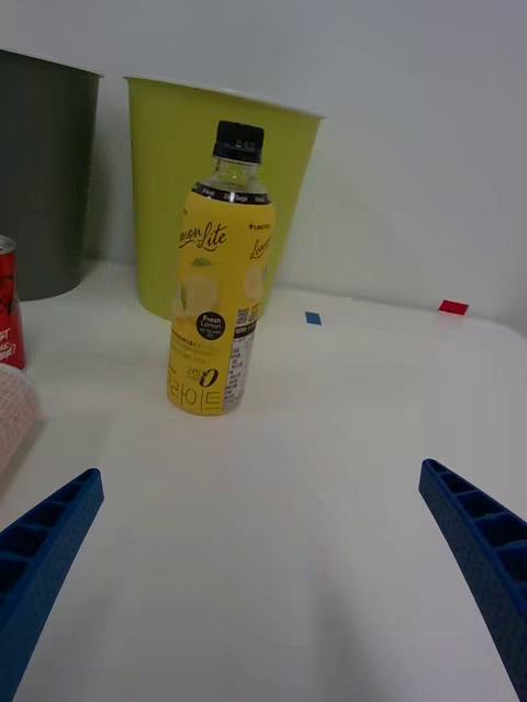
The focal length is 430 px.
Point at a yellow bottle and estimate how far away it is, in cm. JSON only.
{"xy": [220, 297], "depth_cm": 28.7}
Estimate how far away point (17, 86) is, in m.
0.362
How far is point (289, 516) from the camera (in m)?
0.268
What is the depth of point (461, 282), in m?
0.643
